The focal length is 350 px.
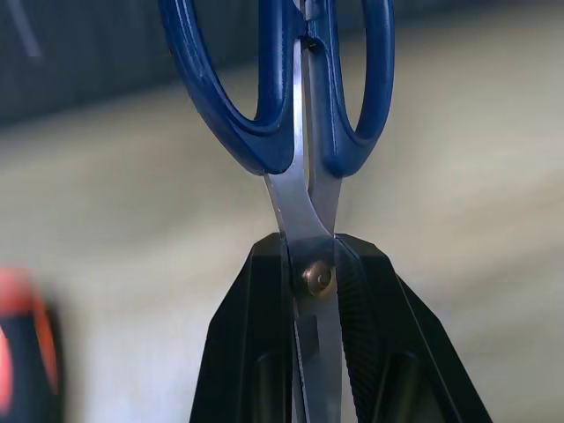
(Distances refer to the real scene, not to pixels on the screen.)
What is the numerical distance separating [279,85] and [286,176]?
0.079ft

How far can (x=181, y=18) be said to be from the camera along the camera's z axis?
0.225ft

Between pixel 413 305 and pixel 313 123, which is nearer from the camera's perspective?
pixel 413 305

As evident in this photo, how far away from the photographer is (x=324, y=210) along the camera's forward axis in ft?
0.323

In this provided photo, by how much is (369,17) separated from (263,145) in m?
0.071

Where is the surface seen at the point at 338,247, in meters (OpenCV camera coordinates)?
(0.015, 0.009, 0.093)

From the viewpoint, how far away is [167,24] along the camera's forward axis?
7.0 cm

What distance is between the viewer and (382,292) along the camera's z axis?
0.228ft

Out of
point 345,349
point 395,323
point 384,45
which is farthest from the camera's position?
point 384,45

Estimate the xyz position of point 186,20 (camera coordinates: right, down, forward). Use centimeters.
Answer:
(-1.9, -3.8, 6.9)

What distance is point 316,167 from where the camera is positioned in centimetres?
9.7

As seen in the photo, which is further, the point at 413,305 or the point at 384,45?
the point at 384,45

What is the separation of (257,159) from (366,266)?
36 mm

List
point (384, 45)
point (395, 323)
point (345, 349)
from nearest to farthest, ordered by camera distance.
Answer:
1. point (395, 323)
2. point (345, 349)
3. point (384, 45)

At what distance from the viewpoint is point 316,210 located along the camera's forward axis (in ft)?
0.317

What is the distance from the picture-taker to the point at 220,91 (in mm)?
78

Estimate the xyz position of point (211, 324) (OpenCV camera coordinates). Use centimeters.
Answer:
(-1.4, 2.1, 6.6)

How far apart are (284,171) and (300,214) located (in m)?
0.012

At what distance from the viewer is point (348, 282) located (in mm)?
83

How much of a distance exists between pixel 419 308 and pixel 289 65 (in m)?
0.068

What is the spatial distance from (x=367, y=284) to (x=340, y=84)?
5.9 centimetres

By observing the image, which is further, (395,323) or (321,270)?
(321,270)

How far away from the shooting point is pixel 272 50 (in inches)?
3.64
